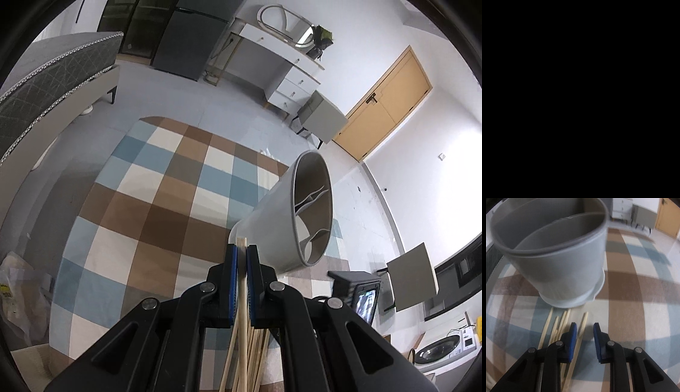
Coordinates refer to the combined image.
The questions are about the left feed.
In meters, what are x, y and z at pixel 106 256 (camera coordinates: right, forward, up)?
(-0.168, 0.183, -0.063)

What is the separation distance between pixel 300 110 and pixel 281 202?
1.942 m

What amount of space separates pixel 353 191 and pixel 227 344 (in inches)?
77.53

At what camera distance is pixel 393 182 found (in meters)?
2.075

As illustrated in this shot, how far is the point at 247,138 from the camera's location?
1.183 meters

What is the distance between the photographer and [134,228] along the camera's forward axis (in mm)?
222

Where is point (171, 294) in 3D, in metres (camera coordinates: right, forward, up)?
(-0.086, 0.202, -0.111)

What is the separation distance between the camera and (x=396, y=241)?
71.59 inches

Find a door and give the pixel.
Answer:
(389, 102)

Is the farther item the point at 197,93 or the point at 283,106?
the point at 283,106

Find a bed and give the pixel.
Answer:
(45,88)

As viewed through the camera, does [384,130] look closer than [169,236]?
No

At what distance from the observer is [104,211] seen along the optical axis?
0.210m

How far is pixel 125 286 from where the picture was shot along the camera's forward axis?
178 millimetres

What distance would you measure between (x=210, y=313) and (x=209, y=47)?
1719 millimetres

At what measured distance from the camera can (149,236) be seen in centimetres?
22.8

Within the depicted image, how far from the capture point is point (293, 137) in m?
1.599

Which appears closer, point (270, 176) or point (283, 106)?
point (270, 176)

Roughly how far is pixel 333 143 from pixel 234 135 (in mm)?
1893
